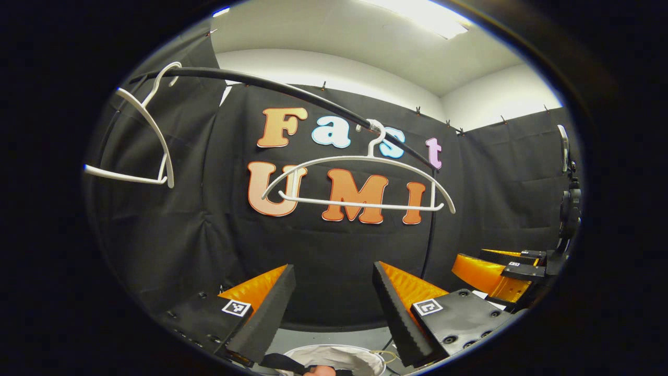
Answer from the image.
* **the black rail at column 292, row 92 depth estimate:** 8 inches
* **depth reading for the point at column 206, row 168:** 28 inches
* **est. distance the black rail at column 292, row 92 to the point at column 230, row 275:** 39 inches
